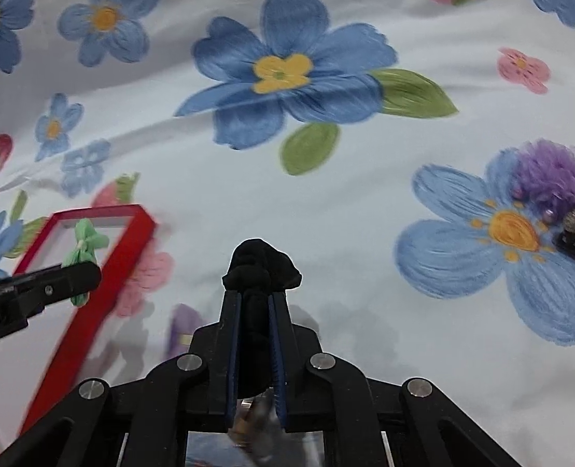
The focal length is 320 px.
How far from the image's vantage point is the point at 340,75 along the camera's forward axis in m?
0.336

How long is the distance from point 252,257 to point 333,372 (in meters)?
0.072

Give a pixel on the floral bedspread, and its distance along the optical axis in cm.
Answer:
(296, 152), 28.3 cm

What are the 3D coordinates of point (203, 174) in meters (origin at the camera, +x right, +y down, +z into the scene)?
(-0.082, -0.058, 0.303)

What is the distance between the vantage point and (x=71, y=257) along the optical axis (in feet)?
0.549

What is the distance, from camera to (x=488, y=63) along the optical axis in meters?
0.282

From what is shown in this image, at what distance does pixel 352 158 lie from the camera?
0.858 feet

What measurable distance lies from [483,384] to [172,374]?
0.502ft

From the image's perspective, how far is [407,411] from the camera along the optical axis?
0.062 metres

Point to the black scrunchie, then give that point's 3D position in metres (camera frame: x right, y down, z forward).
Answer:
(262, 269), at (-0.010, 0.015, 0.133)

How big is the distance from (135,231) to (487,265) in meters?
0.271

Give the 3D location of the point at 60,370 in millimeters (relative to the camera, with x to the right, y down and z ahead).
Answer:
(-167, 107, 180)

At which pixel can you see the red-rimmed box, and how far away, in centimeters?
(136, 251), 26.0 centimeters

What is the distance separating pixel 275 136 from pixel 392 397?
274 millimetres

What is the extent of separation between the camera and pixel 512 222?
18.6cm

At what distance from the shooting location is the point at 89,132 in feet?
1.404

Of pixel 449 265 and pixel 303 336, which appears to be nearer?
pixel 303 336

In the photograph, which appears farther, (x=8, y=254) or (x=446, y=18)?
(x=8, y=254)

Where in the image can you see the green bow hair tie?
(84,249)

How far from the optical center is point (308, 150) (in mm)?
279

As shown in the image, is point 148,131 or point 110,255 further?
point 148,131
